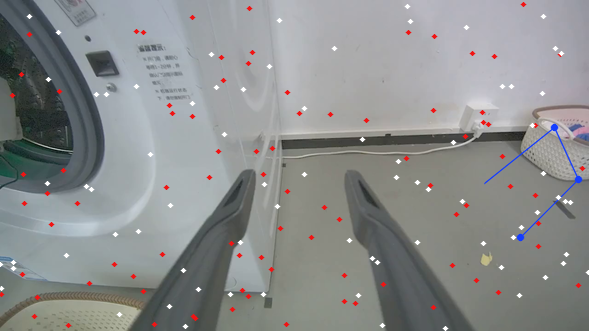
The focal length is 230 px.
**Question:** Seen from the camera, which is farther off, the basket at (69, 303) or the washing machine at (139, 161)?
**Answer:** basket

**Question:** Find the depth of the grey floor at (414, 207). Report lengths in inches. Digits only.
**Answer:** 24.8

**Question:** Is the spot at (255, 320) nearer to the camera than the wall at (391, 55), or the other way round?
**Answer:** spot at (255, 320)

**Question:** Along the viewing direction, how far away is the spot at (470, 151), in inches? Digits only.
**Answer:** 30.8

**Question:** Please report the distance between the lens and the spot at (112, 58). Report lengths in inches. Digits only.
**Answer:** 7.8

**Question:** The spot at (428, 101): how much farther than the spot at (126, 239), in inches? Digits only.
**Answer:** 15.1

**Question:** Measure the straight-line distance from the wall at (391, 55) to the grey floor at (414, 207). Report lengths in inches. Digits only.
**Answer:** 17.5

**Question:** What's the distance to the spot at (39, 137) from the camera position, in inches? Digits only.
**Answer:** 15.2

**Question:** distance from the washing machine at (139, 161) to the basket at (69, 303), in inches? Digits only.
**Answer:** 12.8

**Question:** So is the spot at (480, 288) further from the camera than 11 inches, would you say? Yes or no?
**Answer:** Yes.

